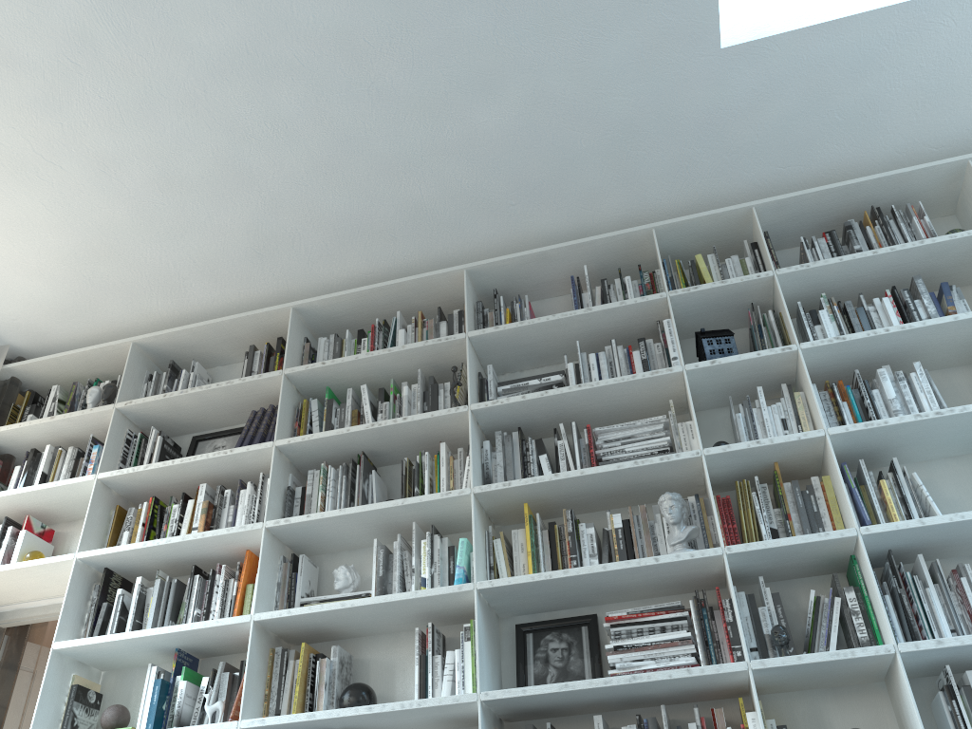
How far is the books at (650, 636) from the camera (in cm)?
283.9
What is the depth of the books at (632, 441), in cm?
326.2
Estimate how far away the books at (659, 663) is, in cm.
279.6
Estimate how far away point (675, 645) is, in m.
2.80
